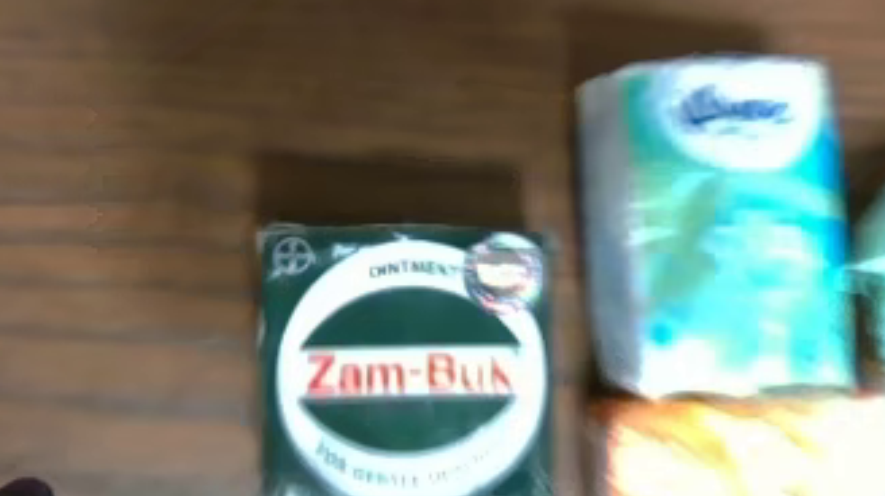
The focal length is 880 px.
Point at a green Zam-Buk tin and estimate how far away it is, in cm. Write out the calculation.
Pixel: (406, 332)
Edges: (263, 376), (549, 376)
Size in the image = 549 − 263 = 286 px
True size ≈ 5.9 cm
Distance from the camera = focal length × true size ÷ size in the image = 880 × 5.9 ÷ 286 = 18.2 cm
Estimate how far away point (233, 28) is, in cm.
20.7
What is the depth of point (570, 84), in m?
0.218
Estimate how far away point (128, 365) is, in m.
0.198
